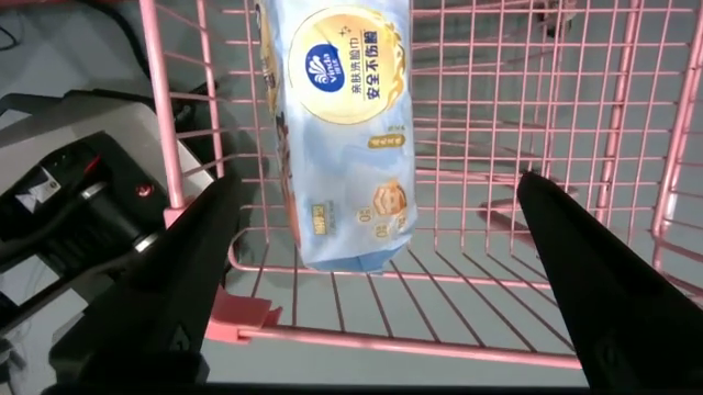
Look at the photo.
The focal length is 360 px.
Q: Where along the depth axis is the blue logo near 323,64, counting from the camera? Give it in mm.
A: 189 millimeters.
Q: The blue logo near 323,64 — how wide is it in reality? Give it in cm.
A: 1.7 centimeters.
